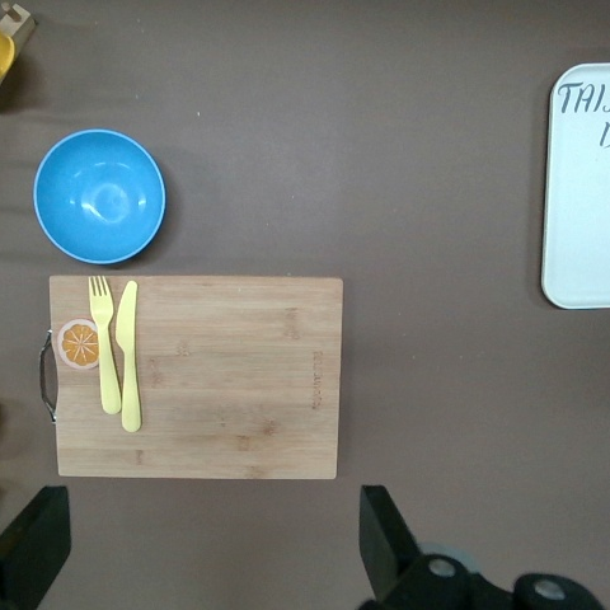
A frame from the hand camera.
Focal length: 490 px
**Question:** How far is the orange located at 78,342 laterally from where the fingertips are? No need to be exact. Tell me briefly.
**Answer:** Best guess: 7 inches to the left.

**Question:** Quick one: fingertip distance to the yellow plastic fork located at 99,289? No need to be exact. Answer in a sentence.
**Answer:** That's about 17 inches.

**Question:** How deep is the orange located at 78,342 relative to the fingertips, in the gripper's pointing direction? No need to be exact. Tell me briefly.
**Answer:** 15 inches in the pointing direction.

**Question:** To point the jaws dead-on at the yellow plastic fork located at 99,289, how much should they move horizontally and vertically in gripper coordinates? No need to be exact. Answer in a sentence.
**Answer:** Shift 6 inches to the left and 2 inches up.

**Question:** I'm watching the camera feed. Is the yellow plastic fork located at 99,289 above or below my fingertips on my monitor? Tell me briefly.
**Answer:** In the picture, the yellow plastic fork located at 99,289 is above the fingertips.

